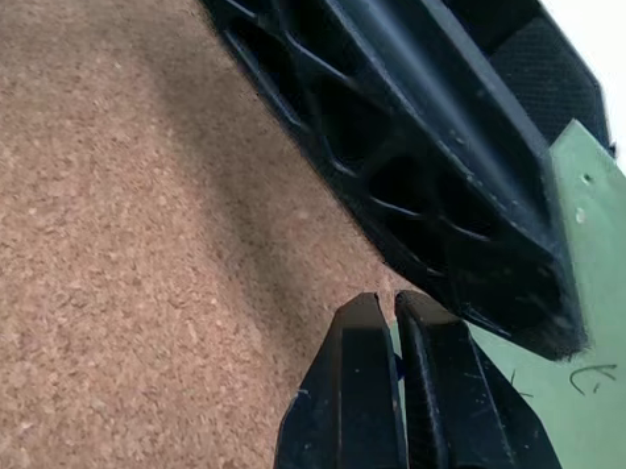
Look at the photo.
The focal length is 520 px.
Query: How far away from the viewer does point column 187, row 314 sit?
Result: 143 mm
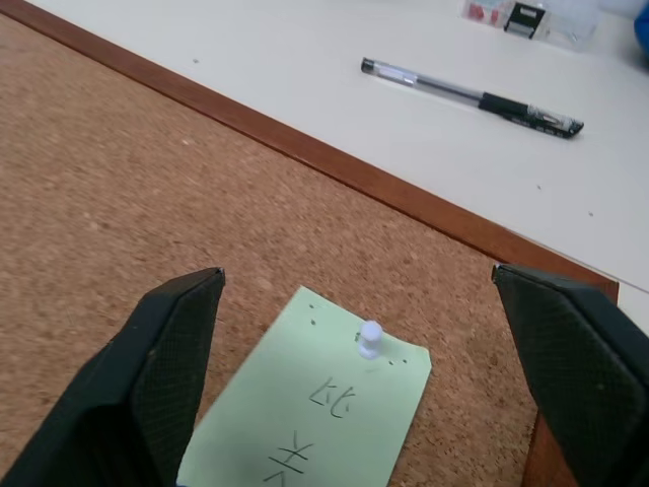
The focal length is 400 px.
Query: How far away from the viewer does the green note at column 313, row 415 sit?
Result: 113 mm
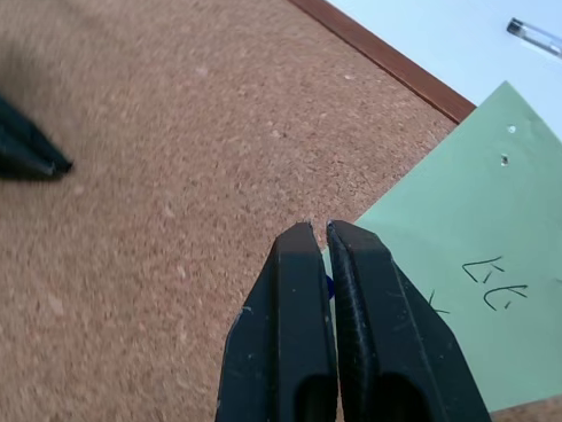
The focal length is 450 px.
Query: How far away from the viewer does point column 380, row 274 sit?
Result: 74 mm
